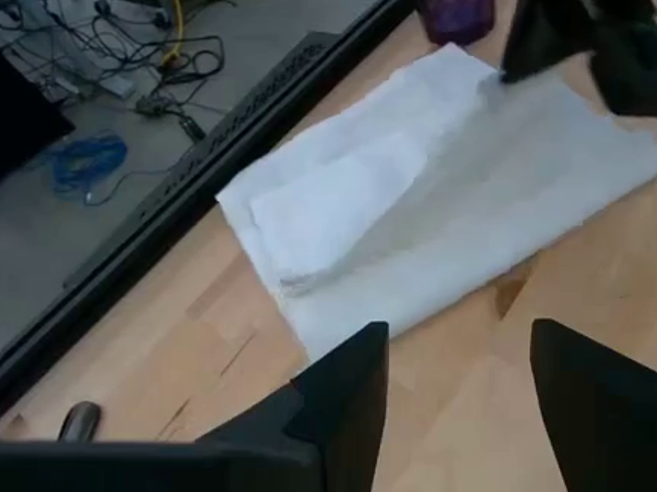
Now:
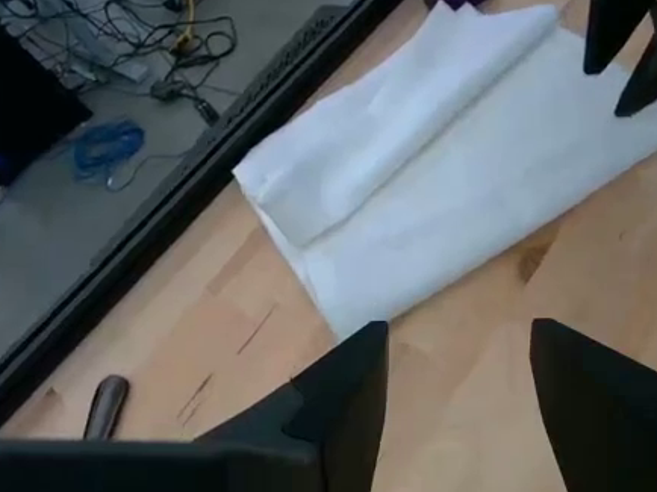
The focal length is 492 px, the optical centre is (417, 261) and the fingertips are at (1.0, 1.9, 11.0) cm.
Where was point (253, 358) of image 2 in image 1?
[232, 383]
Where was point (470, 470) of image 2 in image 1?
out of view
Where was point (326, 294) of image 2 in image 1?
[307, 323]
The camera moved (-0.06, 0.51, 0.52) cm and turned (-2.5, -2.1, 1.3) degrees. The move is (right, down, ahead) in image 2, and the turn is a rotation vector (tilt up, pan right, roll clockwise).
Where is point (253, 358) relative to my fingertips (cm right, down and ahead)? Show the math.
In image 1: (232, 383)
Lens distortion: small
With the camera's turn undone = (232, 383) rotated by (2.5, 2.1, -1.3) degrees = (257, 363)
Shift in y = 363 - 358 = 5 px, too small to triangulate
Depth ≈ 27.5 cm
Right of the camera = (x - centre x) × depth / focal length = (253 - 417) × 27.5 / 492 = -9.2 cm
Down from the camera = (y - centre y) × depth / focal length = (358 - 261) × 27.5 / 492 = 5.4 cm
Offset = (right, down, depth) - fingertips = (-9.2, 5.4, 27.5) - (1.0, 1.9, 11.0) = (-10.2, 3.5, 16.5) cm
Between the fingers? no
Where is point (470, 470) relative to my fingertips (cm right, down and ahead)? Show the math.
In image 1: out of view, so can't triangulate
Depth ≈ 21.5 cm
Right of the camera = (x - centre x) × depth / focal length = (470 - 417) × 21.5 / 492 = 2.3 cm
Down from the camera = (y - centre y) × depth / focal length = (470 - 261) × 21.5 / 492 = 9.1 cm
Offset = (right, down, depth) - fingertips = (2.3, 9.1, 21.5) - (1.0, 1.9, 11.0) = (1.3, 7.2, 10.5) cm
Between the fingers? no
